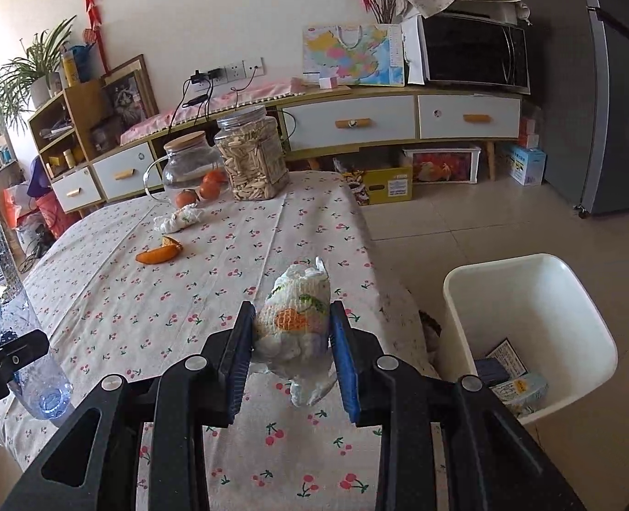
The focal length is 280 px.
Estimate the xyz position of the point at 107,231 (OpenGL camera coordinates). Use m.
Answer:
(-0.435, 0.046, -0.482)

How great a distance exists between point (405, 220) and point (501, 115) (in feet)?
2.003

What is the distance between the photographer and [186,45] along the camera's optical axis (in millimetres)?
919

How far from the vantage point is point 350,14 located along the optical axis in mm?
843

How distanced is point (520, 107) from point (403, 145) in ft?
1.850

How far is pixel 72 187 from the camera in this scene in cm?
102.1

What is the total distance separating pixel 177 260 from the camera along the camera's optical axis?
14.38 inches

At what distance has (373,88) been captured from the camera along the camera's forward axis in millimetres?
901

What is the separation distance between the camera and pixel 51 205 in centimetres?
110.8

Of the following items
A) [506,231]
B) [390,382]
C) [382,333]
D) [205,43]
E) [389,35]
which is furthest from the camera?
[205,43]

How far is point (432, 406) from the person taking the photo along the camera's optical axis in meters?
0.067

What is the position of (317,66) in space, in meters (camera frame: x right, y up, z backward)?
(0.024, 0.764, -0.968)

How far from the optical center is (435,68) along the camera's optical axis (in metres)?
0.730

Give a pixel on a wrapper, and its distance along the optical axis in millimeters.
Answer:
[294, 322], 107 millimeters

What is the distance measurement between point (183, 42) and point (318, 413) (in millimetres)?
1422

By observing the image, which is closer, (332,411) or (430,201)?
(332,411)

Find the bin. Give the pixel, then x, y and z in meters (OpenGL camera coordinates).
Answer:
[468,304], at (0.225, -0.073, -0.366)

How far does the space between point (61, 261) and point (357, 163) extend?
1.025 meters

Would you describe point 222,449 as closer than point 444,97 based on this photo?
Yes
